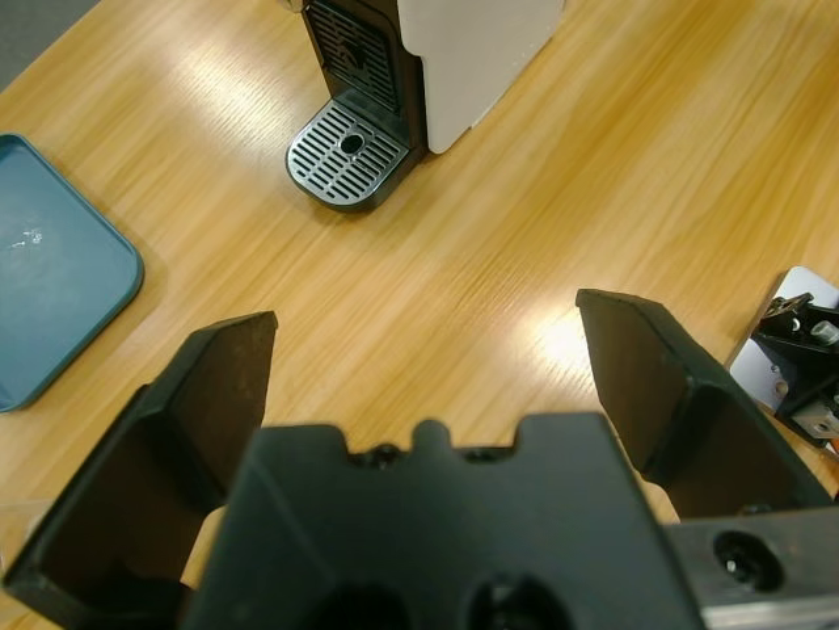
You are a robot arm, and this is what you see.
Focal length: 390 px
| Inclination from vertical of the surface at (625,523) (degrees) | 50 deg |
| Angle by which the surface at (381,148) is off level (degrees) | 2 deg |
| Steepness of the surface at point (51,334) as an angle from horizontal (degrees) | 0 deg |
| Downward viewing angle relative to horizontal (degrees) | 73 deg |
